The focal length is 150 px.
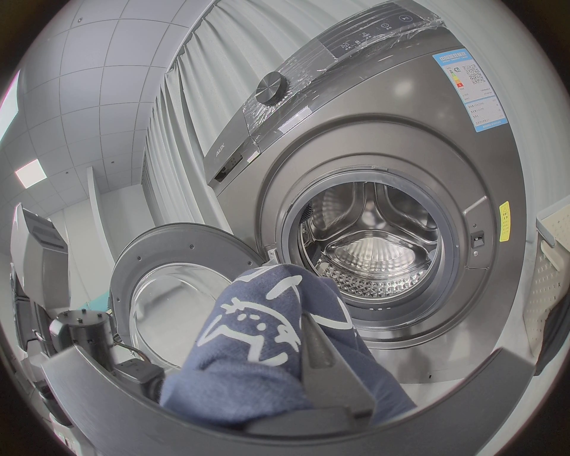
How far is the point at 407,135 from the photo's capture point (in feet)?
0.471

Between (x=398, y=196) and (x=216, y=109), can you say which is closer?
(x=398, y=196)

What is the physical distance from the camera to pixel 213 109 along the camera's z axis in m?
0.944

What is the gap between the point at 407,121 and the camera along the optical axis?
5.30 inches

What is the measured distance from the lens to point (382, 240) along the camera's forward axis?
476 millimetres

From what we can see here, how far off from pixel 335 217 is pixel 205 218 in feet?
3.630

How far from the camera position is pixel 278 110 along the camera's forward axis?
210 mm

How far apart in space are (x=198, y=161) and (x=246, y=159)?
3.863ft

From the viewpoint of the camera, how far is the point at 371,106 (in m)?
0.149

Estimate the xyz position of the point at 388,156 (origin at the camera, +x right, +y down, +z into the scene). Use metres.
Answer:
(0.136, -0.094, 0.171)

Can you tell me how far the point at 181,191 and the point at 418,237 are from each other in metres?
1.755

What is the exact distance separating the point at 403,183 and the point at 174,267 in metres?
0.427

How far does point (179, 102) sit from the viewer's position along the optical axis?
106.6 centimetres

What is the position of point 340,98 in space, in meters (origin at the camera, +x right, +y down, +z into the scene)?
(0.073, -0.174, 0.163)

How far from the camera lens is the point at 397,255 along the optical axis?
0.455 metres

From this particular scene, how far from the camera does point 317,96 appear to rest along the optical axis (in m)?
0.176

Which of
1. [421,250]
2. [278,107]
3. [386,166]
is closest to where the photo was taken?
[386,166]

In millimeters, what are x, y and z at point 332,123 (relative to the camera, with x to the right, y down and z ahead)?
(66, -146, 188)

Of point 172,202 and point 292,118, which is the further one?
point 172,202

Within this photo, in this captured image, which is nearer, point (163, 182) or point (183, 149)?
point (183, 149)

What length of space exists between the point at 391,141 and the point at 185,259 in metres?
0.410

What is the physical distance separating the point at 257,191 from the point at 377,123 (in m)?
0.241

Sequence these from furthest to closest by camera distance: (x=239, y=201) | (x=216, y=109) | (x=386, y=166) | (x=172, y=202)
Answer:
(x=172, y=202) > (x=216, y=109) > (x=239, y=201) > (x=386, y=166)
